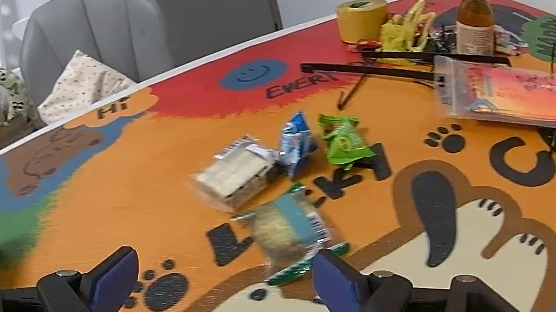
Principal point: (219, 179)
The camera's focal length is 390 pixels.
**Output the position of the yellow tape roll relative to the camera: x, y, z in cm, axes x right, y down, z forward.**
(19.9, -20.5, 49.8)

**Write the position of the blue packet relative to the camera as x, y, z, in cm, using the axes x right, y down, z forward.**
(6.5, -2.0, 33.5)

